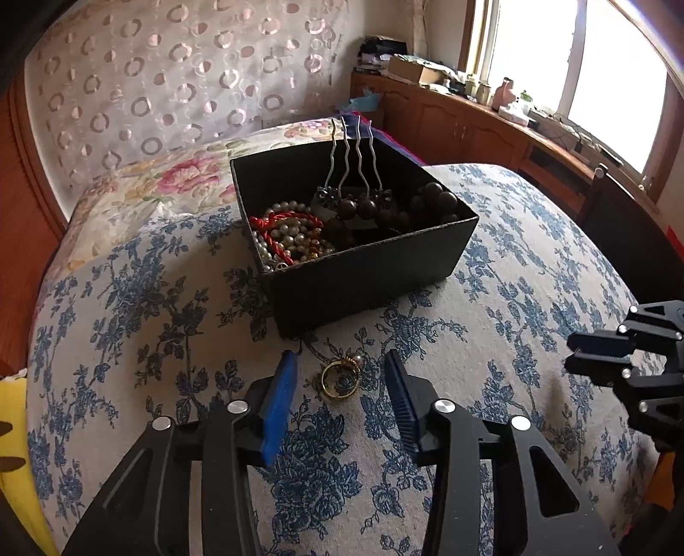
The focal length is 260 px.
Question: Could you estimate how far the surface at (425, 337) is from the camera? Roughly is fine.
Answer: 0.15 m

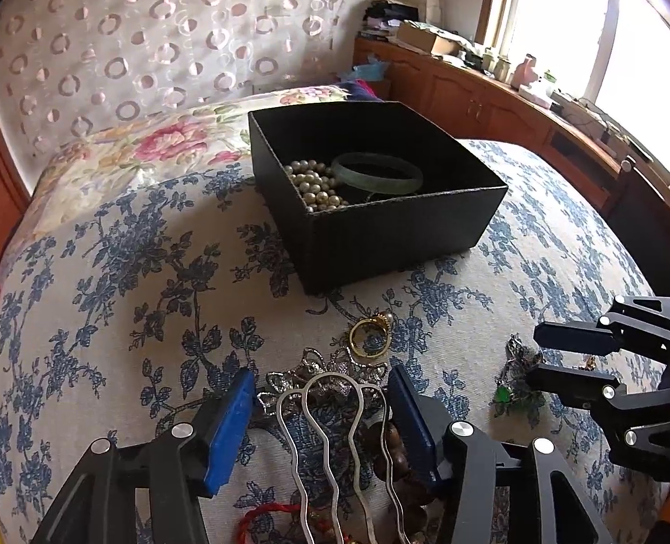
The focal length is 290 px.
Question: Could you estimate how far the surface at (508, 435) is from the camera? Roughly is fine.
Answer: 0.11 m

